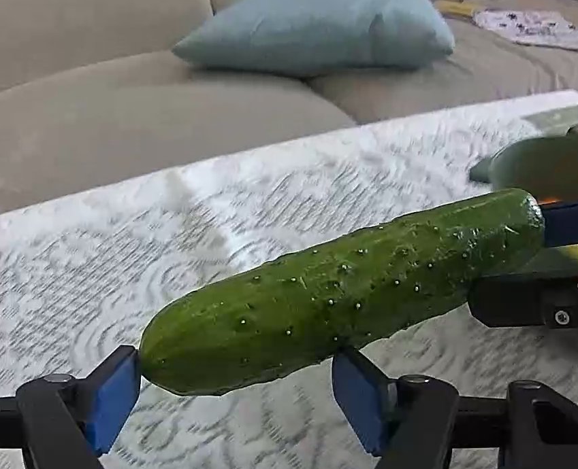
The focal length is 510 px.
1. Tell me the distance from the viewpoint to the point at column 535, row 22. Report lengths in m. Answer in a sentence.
The camera sees the point at column 535, row 22 at a depth of 1.077 m.
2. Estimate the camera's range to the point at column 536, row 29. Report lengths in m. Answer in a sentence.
The distance between the lens and the point at column 536, row 29 is 1.045 m.
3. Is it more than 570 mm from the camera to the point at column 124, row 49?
Yep.
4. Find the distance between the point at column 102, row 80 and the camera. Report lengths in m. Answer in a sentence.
The point at column 102, row 80 is at a depth of 0.822 m.
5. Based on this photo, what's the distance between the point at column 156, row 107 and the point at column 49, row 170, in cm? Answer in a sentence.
The distance separating the point at column 156, row 107 and the point at column 49, row 170 is roughly 19.5 cm.
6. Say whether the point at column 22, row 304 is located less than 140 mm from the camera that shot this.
Nope.
